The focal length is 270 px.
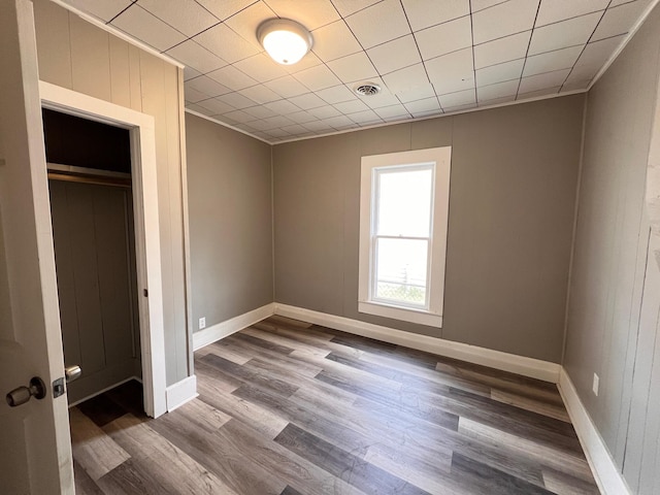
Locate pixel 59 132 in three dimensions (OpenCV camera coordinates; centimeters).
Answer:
(-200, -85, 199)

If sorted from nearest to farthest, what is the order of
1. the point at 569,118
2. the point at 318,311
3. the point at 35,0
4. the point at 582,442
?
the point at 35,0, the point at 582,442, the point at 569,118, the point at 318,311

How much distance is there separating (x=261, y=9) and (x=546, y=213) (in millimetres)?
2652

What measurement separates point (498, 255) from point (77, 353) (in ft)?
12.2

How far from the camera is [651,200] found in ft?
4.09

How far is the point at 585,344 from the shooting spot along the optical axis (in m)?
1.93

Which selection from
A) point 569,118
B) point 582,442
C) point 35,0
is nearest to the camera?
point 35,0

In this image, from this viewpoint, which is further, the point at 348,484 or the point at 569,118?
the point at 569,118

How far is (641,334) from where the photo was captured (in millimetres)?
1301

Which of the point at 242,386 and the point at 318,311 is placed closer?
the point at 242,386

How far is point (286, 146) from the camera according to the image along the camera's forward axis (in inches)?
149

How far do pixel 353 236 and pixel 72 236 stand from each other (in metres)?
2.62

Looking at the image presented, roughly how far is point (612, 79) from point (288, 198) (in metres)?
3.22

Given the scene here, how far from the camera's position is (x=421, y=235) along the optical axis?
120 inches

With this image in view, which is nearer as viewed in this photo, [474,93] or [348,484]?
[348,484]

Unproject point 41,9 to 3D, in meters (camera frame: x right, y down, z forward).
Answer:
(-1.43, -1.18, 1.34)

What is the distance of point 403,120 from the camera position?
2943 millimetres

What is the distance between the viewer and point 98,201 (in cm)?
216

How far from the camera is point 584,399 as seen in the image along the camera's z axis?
1881 millimetres

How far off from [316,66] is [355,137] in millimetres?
1414

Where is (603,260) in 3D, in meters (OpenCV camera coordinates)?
(1.75, 0.08, 1.73)

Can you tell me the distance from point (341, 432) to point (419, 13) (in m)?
2.57

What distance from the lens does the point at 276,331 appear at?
11.4 ft
